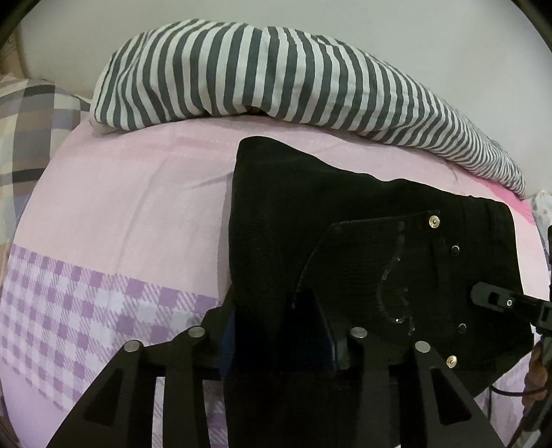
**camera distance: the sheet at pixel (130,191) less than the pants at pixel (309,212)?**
no

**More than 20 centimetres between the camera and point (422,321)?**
no

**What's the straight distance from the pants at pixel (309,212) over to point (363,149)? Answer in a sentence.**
The 3D distance between the pants at pixel (309,212) and point (363,149) comes to 15.6 centimetres.

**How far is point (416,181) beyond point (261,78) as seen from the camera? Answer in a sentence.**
With point (261,78) set to zero depth, point (416,181) sits at 6.4 centimetres.

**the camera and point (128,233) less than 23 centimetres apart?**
yes

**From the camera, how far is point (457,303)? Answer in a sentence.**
Point (457,303) has a depth from the camera of 11.6 centimetres.

